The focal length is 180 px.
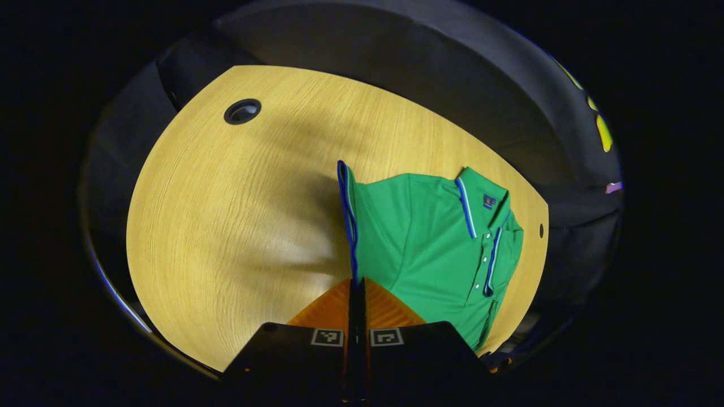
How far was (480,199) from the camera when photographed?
262 mm

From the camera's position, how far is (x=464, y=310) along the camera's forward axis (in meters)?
0.214

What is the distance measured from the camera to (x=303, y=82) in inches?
8.48

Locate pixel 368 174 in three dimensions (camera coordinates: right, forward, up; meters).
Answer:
(0.009, 0.214, 0.043)

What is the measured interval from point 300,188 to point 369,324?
16.1cm

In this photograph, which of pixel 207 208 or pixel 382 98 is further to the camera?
pixel 382 98

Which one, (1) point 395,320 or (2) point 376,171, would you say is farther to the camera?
(2) point 376,171

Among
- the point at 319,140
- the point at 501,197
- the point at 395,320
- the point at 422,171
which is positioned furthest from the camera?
the point at 501,197

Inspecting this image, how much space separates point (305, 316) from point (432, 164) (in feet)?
0.853

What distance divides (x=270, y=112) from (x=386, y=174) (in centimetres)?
18.6

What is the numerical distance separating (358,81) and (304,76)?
0.096m

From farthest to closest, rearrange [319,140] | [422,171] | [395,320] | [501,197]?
[501,197]
[422,171]
[319,140]
[395,320]

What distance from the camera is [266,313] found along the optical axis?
0.478 feet

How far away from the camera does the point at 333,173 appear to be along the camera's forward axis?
202mm

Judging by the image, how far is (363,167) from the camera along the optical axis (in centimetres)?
21.4

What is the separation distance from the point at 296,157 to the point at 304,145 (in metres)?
0.021

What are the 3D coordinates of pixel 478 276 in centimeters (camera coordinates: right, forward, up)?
(19.6, 23.3, -13.3)

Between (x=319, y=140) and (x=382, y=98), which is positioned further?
(x=382, y=98)

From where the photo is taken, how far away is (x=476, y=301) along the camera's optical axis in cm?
22.6

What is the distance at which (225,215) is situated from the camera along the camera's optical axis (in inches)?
6.14

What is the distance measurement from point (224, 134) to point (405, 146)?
0.253 m

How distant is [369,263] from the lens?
189 mm

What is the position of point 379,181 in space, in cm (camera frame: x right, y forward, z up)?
(2.2, 21.4, 3.4)
